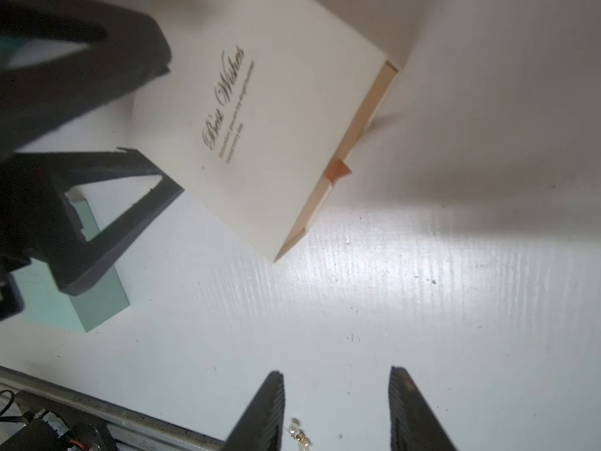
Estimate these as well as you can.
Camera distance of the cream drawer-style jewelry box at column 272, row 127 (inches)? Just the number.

4

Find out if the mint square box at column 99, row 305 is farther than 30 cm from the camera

no

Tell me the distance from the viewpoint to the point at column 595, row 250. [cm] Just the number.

10

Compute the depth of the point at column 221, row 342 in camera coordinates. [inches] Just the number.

8

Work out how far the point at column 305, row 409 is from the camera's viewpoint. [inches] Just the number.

8

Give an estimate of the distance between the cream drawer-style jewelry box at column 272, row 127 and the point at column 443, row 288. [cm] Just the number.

11

